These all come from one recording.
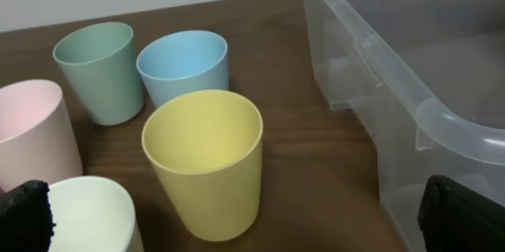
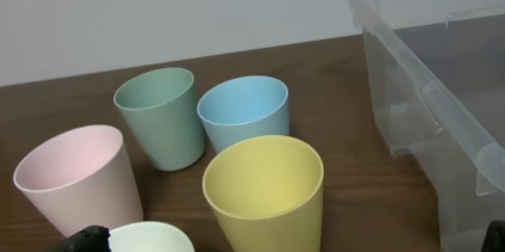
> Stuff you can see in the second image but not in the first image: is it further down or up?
Up.
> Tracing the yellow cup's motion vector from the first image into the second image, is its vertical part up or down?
Down.
